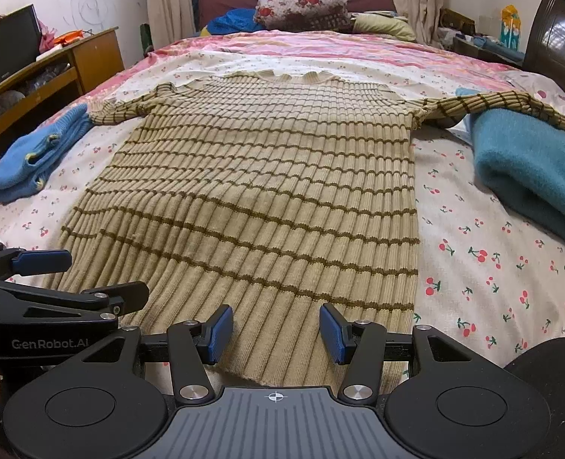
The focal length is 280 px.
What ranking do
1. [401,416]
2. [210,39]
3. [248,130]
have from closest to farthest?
[401,416] → [248,130] → [210,39]

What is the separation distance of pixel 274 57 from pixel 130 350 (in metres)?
0.763

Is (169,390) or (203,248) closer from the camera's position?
(169,390)

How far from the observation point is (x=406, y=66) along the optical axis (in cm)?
60.5

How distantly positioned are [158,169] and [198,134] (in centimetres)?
6.9

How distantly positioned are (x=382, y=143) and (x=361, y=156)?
0.032m

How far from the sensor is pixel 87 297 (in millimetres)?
111

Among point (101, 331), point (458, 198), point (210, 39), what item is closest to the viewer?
point (101, 331)

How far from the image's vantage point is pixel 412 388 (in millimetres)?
52

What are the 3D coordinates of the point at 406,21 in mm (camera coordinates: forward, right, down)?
(1284, 791, -1330)

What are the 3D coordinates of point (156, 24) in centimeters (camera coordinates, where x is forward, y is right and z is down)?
(170.6, -103.9, -173.9)

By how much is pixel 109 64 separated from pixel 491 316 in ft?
5.908

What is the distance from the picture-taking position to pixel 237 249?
8.03 inches

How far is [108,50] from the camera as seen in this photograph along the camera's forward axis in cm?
110.3

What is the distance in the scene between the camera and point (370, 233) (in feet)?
0.678

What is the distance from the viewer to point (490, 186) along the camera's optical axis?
0.238 meters

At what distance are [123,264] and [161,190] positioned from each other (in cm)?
8.0

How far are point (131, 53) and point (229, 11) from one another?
0.942 meters

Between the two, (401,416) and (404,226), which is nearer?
(401,416)

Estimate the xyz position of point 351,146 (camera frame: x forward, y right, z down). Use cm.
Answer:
(28.2, 7.3, -8.8)

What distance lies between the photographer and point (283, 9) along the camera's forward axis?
4.406 ft

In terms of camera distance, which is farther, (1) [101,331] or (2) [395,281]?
(2) [395,281]

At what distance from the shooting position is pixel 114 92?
58.0cm
